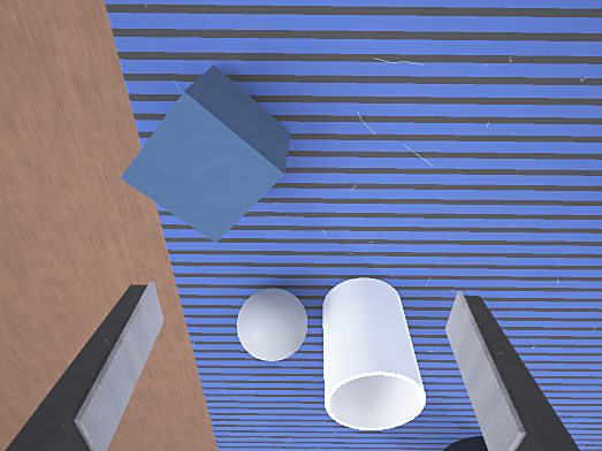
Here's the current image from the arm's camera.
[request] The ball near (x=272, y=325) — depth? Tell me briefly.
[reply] Looks like 28.0 centimeters.
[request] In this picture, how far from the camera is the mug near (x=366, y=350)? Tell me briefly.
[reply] That's 25.6 centimeters.
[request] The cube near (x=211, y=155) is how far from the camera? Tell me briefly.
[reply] The depth is 19.3 centimeters.
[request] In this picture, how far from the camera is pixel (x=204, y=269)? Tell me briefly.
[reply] Around 31.6 centimeters.
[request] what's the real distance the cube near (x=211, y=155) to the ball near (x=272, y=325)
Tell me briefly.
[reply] approx 14.1 centimeters
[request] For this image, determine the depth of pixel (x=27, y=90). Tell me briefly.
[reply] It's about 107.7 centimeters away.
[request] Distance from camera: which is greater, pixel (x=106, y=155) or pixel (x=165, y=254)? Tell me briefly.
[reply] Looks like pixel (x=165, y=254).
